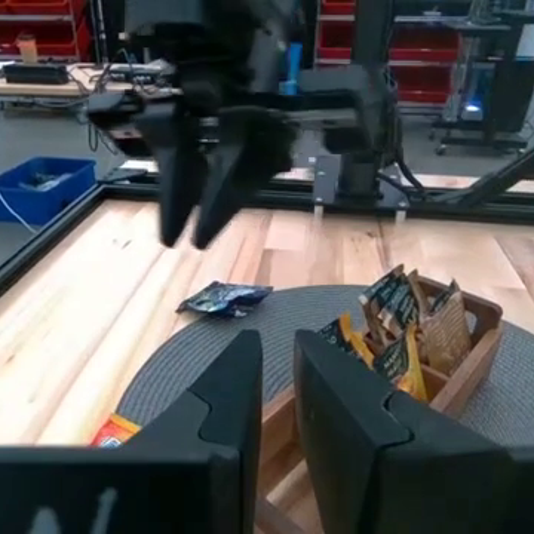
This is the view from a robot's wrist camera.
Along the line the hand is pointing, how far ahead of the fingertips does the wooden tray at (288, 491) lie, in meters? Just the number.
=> 0.123
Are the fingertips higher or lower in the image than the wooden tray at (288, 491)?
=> higher
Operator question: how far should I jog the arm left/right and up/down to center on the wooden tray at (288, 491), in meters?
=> 0.021 to the right, 0.162 down
